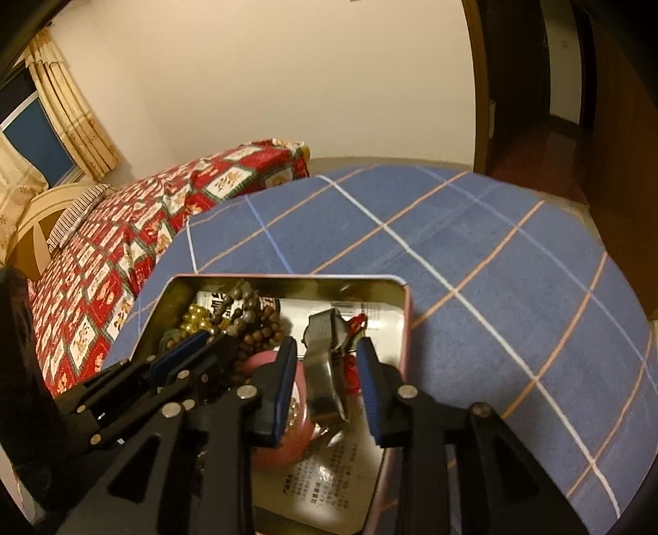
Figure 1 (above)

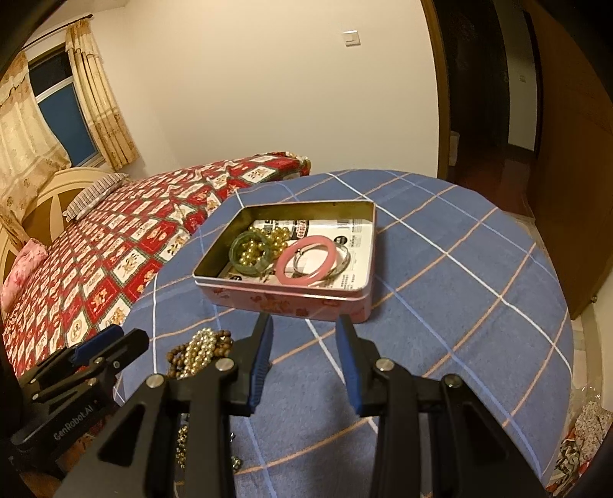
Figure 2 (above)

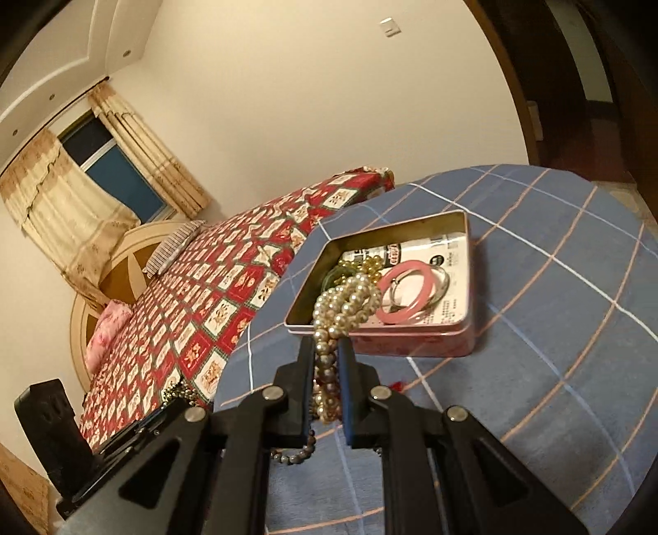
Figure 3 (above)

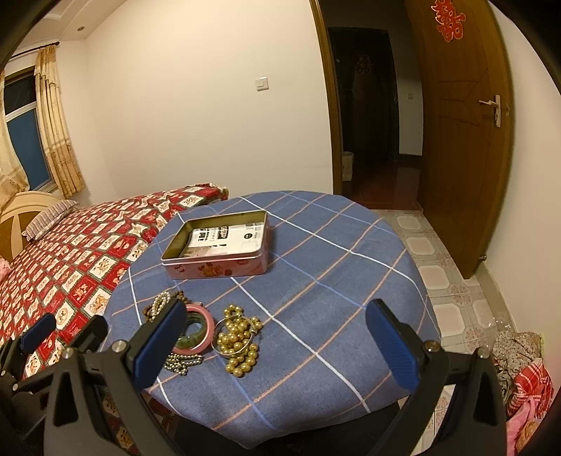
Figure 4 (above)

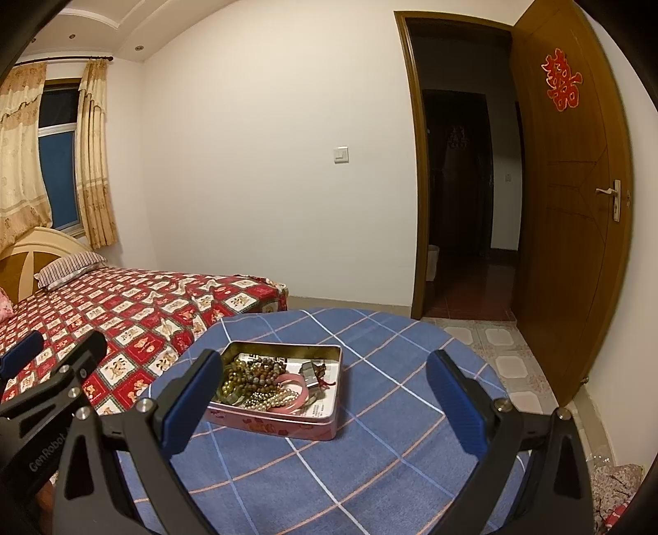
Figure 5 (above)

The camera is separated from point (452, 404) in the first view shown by 122 millimeters.
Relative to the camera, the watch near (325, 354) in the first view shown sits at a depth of 132 millimeters.
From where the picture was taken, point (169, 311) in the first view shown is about 198 millimeters away.
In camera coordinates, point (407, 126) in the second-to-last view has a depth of 2358 millimeters.
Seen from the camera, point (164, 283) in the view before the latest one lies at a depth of 375 millimeters.
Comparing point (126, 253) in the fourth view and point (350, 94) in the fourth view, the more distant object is point (350, 94) in the fourth view.
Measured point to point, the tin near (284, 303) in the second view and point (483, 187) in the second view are 1992 millimeters apart.
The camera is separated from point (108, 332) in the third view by 1239 millimeters.
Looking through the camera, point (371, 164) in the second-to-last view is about 2621 millimeters away.
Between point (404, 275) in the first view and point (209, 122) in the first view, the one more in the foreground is point (404, 275) in the first view.
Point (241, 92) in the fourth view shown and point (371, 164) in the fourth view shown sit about 2072 millimeters from each other.
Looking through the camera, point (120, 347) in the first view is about 220 millimeters away.
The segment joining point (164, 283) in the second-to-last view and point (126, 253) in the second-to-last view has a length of 233 millimeters.
